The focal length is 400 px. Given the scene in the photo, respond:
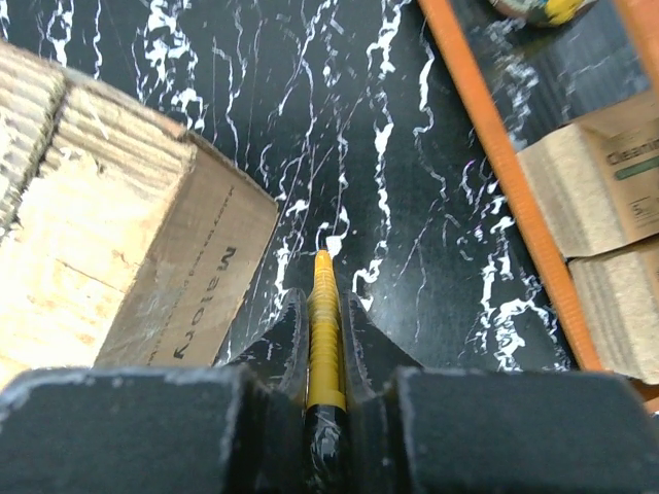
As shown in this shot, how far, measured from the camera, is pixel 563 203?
1.025 feet

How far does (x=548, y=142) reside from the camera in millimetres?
308

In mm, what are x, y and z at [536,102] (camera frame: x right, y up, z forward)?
(189, 139, 372)

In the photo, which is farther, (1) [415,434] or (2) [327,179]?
(2) [327,179]

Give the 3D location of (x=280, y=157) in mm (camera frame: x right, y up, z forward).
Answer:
(-50, 88, 380)

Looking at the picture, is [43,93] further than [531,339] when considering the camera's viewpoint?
No

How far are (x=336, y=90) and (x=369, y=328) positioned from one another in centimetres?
32.7

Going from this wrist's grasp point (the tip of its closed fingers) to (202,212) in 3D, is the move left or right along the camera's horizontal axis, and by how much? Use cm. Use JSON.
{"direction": "left", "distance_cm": 6.3}

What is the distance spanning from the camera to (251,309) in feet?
1.232

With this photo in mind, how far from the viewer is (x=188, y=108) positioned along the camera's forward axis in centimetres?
38.5

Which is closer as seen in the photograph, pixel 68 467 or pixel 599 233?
pixel 68 467

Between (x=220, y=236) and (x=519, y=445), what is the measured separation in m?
0.230

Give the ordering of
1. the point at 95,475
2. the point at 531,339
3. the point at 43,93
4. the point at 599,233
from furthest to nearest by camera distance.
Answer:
1. the point at 531,339
2. the point at 599,233
3. the point at 43,93
4. the point at 95,475

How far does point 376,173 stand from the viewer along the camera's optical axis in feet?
1.238

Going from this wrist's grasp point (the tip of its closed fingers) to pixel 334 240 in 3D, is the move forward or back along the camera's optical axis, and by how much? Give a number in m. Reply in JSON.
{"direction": "forward", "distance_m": 0.227}

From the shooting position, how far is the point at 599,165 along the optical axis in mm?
299

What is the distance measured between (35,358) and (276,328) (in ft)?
0.384

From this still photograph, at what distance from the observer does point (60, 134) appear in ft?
0.510

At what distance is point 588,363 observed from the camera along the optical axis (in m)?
0.342

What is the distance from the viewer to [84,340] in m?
0.160

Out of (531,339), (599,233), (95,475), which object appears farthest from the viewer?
(531,339)

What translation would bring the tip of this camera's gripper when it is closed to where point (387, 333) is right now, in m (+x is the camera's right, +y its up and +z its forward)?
(0.052, -0.057, 0.222)

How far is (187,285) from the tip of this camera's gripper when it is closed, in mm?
110

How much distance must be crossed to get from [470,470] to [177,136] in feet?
0.523

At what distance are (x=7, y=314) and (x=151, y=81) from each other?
30.1 cm

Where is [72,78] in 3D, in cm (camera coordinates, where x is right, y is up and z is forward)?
(-10.2, 6.7, 15.6)
